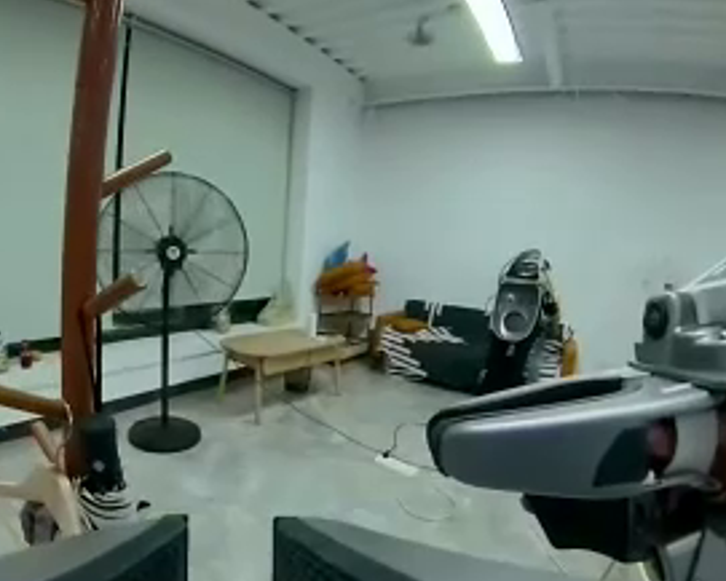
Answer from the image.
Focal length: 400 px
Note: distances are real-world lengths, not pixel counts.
The vector from pixel (526,218) to pixel (558,140) has a length of 0.74 m.
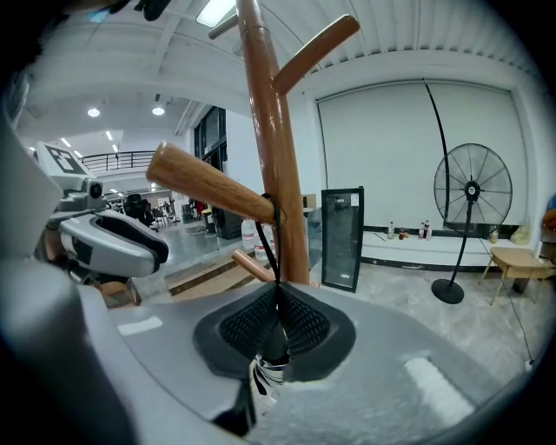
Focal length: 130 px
The vector from pixel (188,132) to pixel (186,234) has a length of 5.36 m.
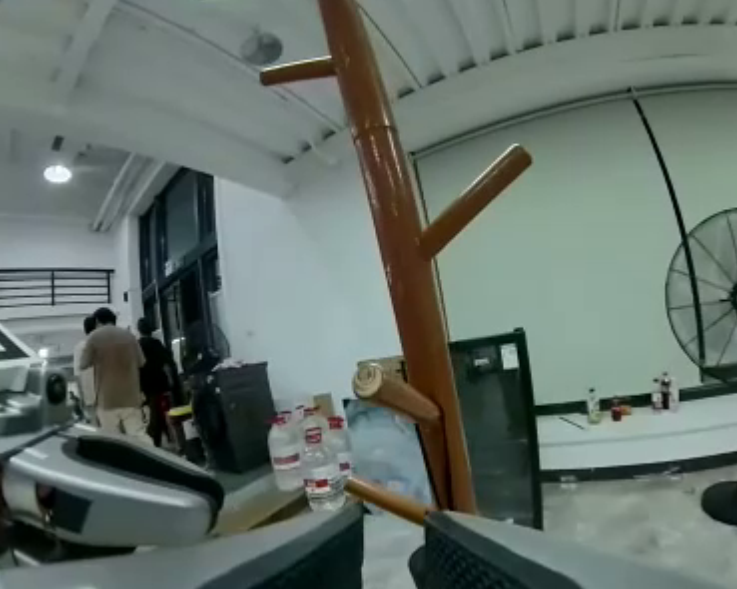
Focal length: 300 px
The vector from pixel (342,182) to pixel (284,330) has a length of 1.38 m.
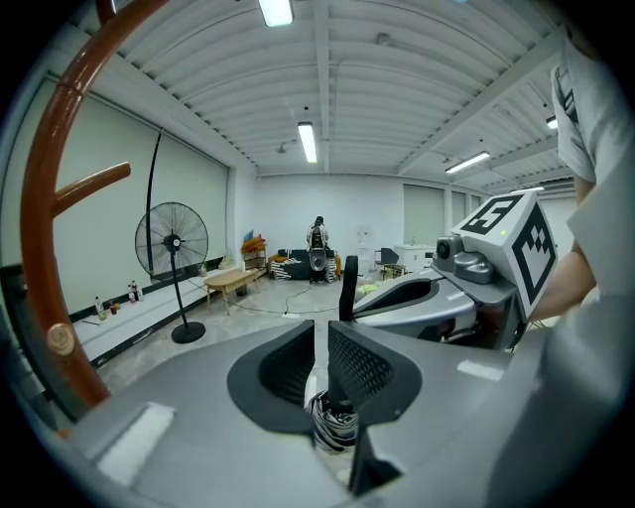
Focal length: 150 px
The vector from pixel (250,136) to pixel (353,191) has a length of 2.65 m.
